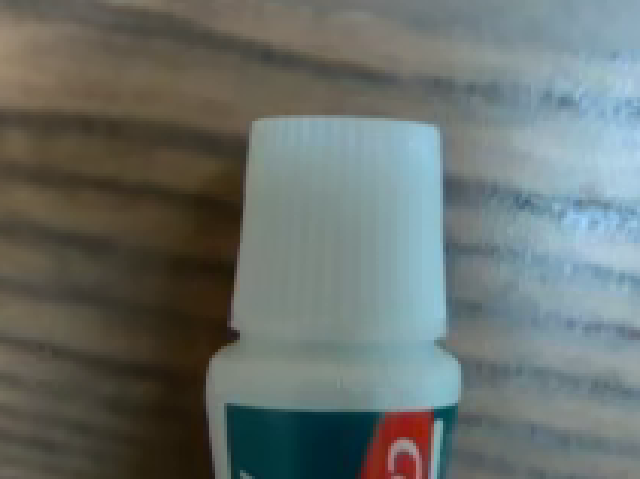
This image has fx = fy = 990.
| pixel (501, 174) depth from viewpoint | 10 cm |
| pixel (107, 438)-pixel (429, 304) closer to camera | pixel (429, 304) |
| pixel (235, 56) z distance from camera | 10 cm |
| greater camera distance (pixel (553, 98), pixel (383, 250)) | pixel (553, 98) |
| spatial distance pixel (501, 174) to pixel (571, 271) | 1 cm |
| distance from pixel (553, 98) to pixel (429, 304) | 3 cm |
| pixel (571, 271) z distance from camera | 10 cm |
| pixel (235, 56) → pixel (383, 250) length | 3 cm |
